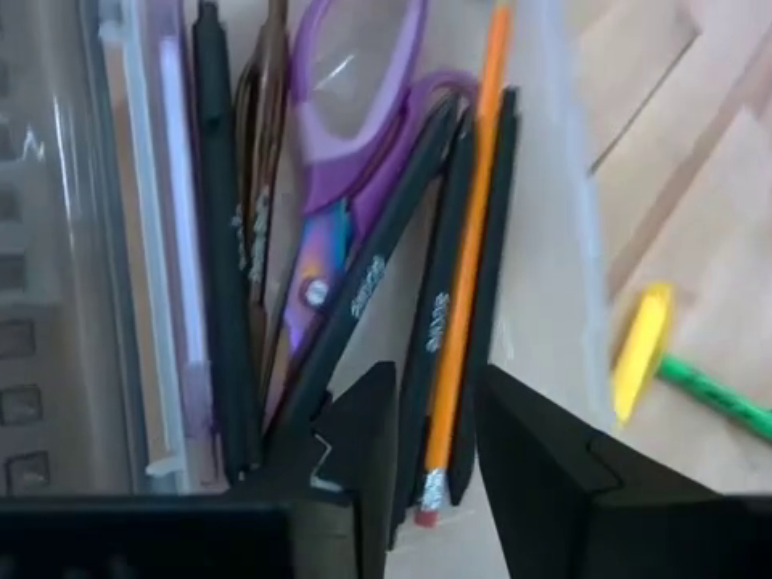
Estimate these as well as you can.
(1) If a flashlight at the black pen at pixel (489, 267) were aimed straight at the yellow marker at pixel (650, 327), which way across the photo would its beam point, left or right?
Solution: right
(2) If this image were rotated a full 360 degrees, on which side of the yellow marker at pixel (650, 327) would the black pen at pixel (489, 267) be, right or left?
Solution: left
